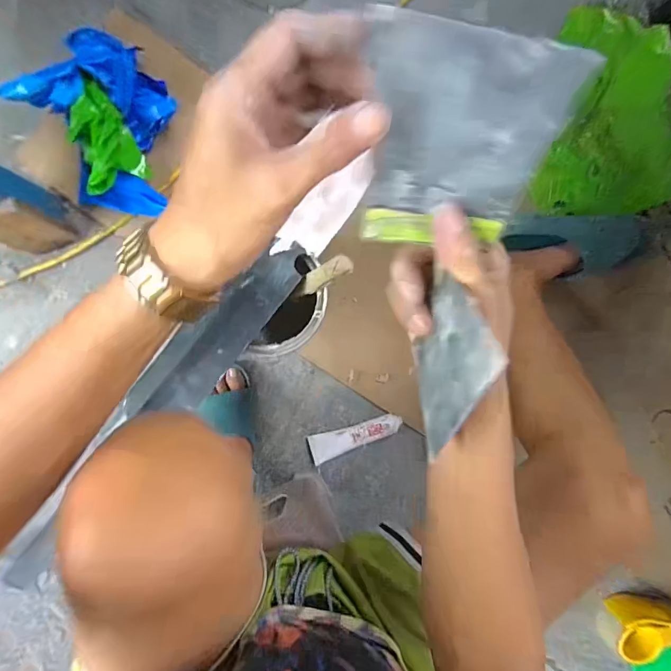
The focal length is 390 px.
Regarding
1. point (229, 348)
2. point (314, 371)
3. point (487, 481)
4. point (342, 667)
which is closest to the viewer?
point (487, 481)

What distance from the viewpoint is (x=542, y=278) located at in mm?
659

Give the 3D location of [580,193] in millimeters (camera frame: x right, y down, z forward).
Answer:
(456, -265, 726)

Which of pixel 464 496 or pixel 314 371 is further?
pixel 314 371

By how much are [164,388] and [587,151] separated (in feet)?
2.711

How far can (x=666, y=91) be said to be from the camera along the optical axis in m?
0.695

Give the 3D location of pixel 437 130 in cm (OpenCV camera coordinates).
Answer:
(5.1, -10.1, 19.3)

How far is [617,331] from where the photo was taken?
865 millimetres

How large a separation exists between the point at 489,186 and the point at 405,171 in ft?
0.155

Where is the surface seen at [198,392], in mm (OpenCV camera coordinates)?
(-170, 71, 484)

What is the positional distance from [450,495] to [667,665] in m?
0.902

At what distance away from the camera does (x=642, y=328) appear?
0.821 m

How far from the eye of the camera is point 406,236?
8.73 inches

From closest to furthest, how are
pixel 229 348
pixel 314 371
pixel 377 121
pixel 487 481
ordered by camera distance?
pixel 377 121
pixel 487 481
pixel 229 348
pixel 314 371

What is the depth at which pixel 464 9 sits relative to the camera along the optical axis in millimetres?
711

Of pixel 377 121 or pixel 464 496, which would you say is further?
pixel 464 496

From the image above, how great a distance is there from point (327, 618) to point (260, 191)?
411 millimetres

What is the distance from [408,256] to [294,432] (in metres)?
0.536

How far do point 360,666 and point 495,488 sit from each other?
19.0 centimetres

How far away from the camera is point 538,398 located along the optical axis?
1.649 ft

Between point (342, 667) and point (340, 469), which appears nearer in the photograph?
point (342, 667)

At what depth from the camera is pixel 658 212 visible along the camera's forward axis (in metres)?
0.759

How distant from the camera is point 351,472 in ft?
2.411
